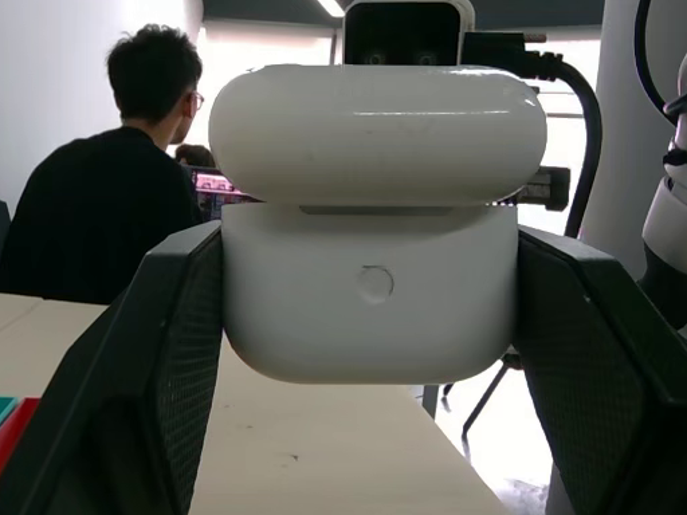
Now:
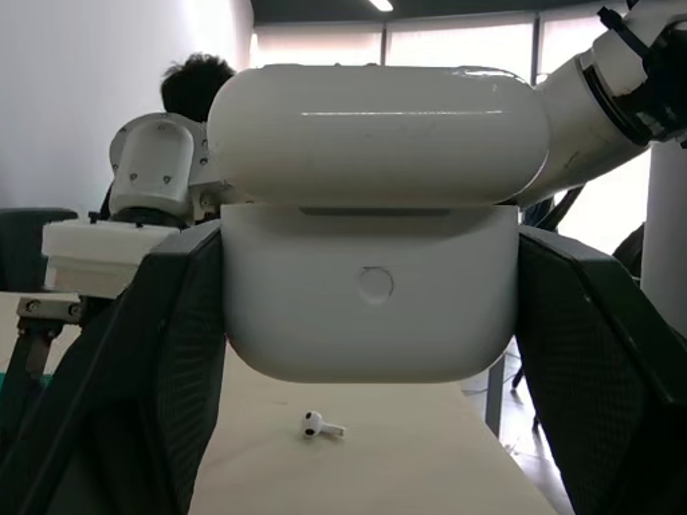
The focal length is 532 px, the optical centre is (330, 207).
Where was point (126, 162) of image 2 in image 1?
moved
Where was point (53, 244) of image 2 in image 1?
moved
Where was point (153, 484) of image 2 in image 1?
on the gripper
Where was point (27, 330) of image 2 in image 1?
moved
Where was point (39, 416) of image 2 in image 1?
on the gripper
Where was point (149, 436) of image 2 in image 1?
on the gripper
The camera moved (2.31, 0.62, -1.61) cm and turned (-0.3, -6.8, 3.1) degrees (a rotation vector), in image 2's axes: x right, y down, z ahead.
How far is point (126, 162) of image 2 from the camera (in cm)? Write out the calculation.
Same point in image 1: it moved, so can't triangulate
Estimated depth ≈ 28.1 cm
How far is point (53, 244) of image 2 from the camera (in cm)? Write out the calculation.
Same point in image 1: it moved, so can't triangulate
Estimated depth ≈ 21.6 cm
